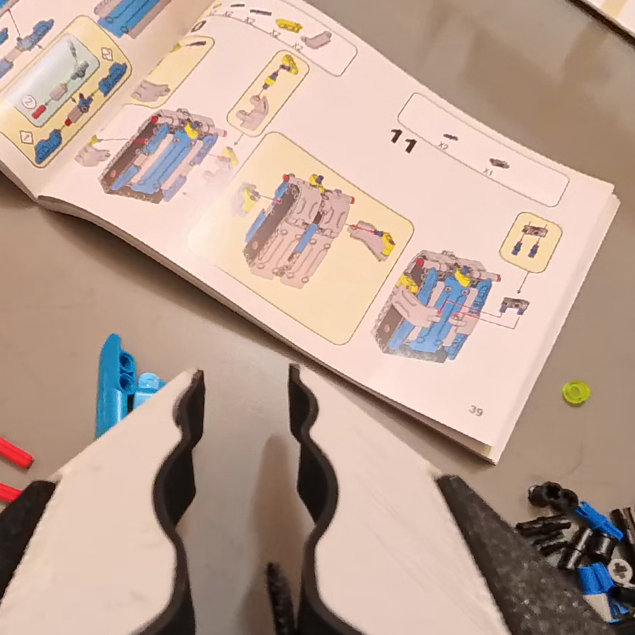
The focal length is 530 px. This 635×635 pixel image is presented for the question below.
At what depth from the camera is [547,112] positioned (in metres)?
0.257

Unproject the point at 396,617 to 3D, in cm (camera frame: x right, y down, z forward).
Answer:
(1.0, 4.0, 6.4)

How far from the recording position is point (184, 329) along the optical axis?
181 mm

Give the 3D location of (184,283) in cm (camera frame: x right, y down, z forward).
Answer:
(-4.9, -1.0, 19.0)

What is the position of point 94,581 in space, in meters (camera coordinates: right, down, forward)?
(-0.032, 0.038, 0.065)

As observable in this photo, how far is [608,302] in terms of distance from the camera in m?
0.216

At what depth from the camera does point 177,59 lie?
223 mm

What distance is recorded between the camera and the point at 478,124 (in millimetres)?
242

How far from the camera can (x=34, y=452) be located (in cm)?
15.2

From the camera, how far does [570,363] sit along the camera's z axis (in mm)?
201

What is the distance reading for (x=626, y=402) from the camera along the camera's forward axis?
0.197 m

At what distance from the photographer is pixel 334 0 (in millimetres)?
268
